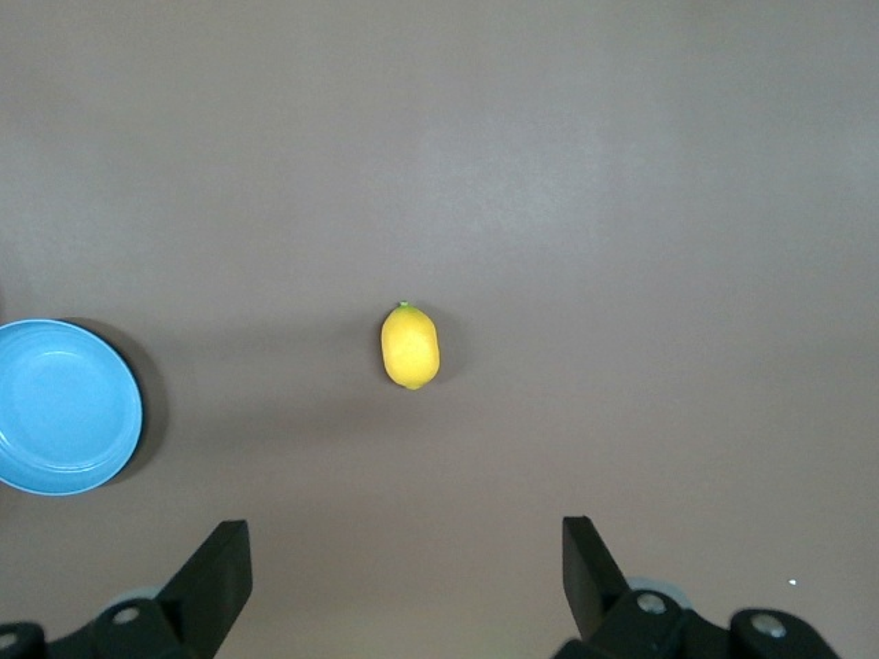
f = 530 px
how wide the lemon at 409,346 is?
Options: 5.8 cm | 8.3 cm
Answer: 5.8 cm
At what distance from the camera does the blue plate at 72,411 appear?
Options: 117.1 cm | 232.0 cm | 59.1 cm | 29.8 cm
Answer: 59.1 cm
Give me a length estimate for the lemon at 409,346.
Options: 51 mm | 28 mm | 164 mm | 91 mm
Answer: 91 mm
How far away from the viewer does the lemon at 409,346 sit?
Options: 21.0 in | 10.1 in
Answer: 21.0 in
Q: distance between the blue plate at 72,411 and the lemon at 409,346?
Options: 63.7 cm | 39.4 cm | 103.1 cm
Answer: 39.4 cm
